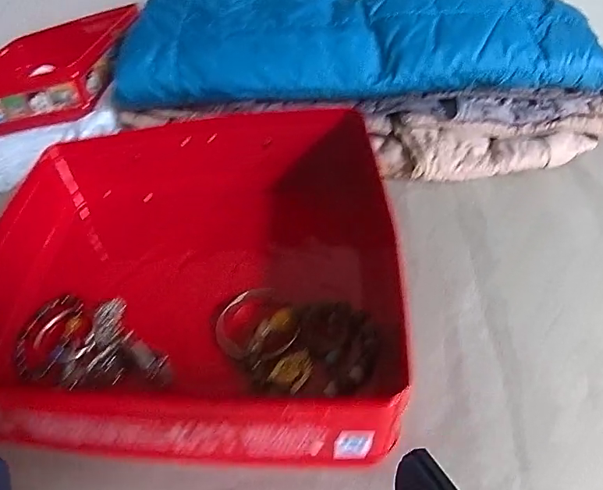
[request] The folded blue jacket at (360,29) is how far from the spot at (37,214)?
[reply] 30.9 cm
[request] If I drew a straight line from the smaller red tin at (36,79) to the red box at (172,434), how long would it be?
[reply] 44.1 cm
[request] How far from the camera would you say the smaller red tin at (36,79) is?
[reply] 45.3 cm
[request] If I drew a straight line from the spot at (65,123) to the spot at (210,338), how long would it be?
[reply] 34.3 cm
